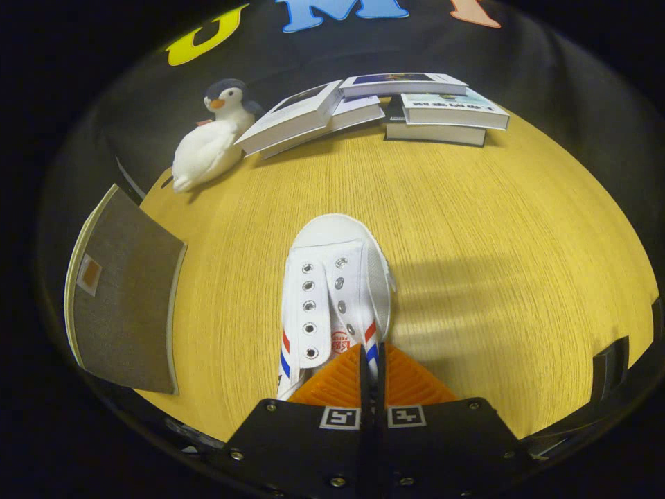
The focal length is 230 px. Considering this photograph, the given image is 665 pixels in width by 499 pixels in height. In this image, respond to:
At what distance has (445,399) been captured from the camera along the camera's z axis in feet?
0.23

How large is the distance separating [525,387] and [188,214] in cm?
56.7

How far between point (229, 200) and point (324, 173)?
6.60 inches

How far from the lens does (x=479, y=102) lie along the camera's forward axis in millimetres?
240

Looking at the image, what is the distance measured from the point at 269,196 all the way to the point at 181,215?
23.1 cm

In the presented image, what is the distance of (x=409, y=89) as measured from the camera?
29.4 centimetres

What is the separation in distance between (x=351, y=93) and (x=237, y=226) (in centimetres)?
33.1

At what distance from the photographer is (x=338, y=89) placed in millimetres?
354

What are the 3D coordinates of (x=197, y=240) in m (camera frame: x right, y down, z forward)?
(-0.222, -0.019, 0.322)

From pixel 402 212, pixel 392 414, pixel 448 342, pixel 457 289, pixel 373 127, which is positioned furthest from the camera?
pixel 373 127

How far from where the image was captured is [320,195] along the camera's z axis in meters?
0.29

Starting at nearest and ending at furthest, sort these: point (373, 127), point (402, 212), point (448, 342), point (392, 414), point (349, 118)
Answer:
1. point (392, 414)
2. point (448, 342)
3. point (402, 212)
4. point (349, 118)
5. point (373, 127)

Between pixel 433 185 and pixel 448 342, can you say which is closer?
pixel 448 342

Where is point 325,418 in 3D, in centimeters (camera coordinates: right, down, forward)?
(-0.6, 7.2, 6.3)

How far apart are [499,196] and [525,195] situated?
46 mm

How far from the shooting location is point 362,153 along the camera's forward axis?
1.050ft

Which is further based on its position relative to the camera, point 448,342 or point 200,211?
point 200,211

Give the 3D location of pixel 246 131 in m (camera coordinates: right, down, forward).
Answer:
(-0.173, -0.253, 0.354)

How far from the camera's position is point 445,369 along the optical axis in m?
0.14

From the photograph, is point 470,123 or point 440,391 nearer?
point 440,391

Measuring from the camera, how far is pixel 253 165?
39.0cm

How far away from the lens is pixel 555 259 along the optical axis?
0.508 ft

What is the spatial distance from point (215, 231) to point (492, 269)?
0.36 m
